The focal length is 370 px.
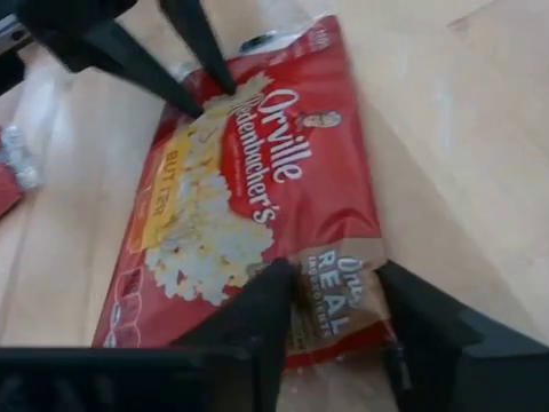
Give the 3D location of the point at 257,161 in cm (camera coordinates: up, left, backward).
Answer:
(1.6, 0.6, -13.3)

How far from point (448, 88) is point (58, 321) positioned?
0.178 metres

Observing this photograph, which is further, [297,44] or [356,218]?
[297,44]

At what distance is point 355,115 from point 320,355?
0.083 m

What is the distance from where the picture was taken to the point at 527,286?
9.0cm

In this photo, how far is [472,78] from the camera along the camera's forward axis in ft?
0.440

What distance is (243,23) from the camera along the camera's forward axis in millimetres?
228

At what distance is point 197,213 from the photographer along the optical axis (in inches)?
5.22

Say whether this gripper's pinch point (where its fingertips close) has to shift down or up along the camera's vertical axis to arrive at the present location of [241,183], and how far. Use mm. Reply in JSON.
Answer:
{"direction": "up", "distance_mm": 27}

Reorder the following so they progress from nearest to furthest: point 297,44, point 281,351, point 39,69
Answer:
point 281,351 → point 297,44 → point 39,69

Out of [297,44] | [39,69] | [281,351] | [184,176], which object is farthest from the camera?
[39,69]

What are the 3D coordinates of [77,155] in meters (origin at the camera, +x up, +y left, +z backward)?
(0.030, 0.116, -0.221)

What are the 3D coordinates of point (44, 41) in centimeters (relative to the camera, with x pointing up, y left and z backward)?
(7.3, 10.2, -16.7)

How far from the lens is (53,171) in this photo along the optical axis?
22.2 cm

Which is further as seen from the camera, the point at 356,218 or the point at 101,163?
the point at 101,163

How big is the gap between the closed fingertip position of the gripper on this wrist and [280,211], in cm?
2.3

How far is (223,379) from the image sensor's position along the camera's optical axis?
0.041 metres

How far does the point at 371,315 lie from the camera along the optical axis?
0.286ft

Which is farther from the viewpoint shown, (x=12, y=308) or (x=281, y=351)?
(x=12, y=308)

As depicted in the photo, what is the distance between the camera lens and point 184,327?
109 millimetres

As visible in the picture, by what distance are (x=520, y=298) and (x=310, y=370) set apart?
0.058 meters

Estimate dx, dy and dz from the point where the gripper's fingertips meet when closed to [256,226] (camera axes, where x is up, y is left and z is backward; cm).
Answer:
(1.3, 2.1, -0.8)

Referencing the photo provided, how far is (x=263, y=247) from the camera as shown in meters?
0.111

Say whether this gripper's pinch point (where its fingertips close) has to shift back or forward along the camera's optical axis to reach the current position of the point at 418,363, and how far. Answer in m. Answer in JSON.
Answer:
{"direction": "back", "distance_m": 0.038}

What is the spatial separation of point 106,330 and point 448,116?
0.139 m

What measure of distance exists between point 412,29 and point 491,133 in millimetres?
72

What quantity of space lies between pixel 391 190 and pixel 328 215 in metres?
0.029
